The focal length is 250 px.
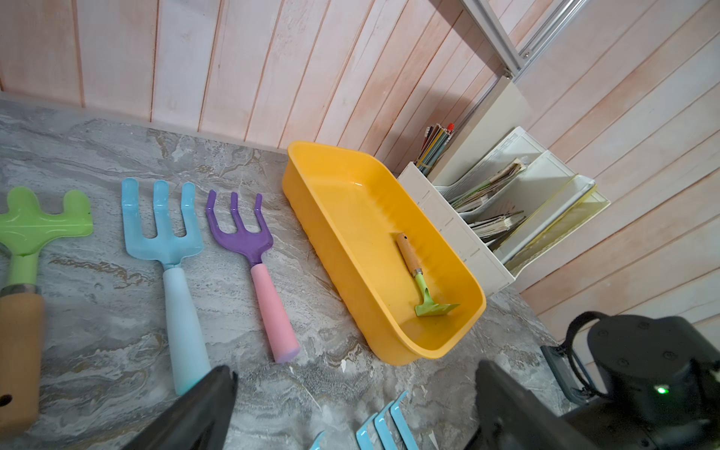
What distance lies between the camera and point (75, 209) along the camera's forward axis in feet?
0.714

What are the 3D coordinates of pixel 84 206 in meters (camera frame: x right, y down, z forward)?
(-0.238, -0.020, 0.222)

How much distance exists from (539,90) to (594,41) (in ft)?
0.421

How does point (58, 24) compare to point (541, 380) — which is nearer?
point (58, 24)

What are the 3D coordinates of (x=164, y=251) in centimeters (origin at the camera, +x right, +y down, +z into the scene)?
(-18.9, 2.0, 25.2)

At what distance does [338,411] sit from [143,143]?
38.9cm

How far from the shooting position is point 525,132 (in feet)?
2.089

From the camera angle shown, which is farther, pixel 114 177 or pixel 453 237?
pixel 453 237

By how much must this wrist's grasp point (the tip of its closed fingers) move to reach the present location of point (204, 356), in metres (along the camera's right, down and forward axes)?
(-0.121, 0.046, 0.109)

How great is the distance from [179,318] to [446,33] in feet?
2.177

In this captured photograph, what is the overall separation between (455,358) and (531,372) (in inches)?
8.17

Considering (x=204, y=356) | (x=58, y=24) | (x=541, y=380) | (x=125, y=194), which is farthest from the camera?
(x=541, y=380)

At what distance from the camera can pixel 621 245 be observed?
0.583 m

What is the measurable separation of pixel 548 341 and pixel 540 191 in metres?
0.337

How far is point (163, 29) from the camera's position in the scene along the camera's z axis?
1.058 feet

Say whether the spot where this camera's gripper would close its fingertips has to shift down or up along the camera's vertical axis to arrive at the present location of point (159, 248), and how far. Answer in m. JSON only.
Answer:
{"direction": "up", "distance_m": 0.033}

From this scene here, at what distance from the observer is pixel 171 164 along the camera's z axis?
0.334 m

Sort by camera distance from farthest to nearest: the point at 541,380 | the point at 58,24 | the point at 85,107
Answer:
1. the point at 541,380
2. the point at 85,107
3. the point at 58,24

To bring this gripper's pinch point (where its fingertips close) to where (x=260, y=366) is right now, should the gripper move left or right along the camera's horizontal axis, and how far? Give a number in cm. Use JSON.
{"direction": "left", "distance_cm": 8.9}

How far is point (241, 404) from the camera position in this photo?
0.214 metres

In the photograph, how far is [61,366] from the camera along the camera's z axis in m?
0.174

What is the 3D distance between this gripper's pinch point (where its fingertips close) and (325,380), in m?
0.195

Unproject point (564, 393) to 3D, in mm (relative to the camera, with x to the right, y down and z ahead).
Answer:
(408, 295, 484)

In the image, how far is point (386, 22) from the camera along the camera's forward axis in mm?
460

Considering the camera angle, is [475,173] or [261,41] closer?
[261,41]

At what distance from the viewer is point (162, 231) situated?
0.265m

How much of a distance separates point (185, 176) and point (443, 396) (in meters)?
0.434
